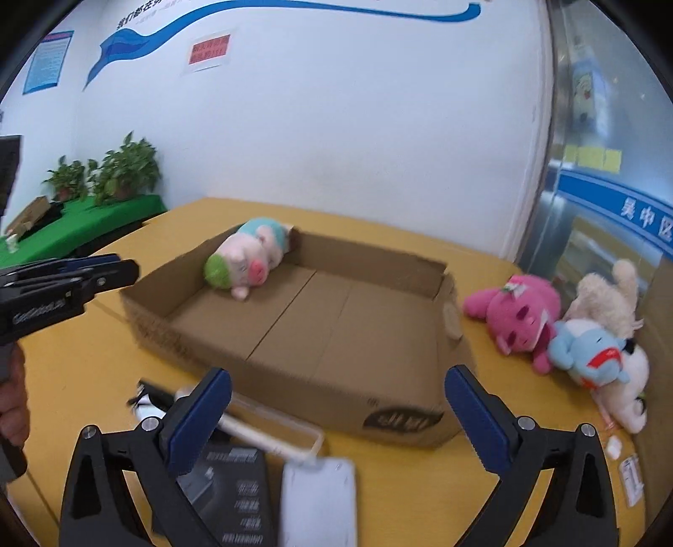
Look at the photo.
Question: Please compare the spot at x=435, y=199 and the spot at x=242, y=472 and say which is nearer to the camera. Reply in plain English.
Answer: The spot at x=242, y=472 is closer.

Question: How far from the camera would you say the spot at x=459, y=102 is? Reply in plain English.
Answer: It's about 635 mm away.

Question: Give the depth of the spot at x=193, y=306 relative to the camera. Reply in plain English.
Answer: Estimated at 372 mm.

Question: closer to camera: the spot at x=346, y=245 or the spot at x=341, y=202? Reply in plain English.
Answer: The spot at x=346, y=245 sits closer.

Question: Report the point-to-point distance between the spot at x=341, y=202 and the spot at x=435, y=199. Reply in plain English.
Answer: Around 347 mm, point to point.

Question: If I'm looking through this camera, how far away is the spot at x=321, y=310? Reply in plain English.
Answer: I'd estimate 423 mm.

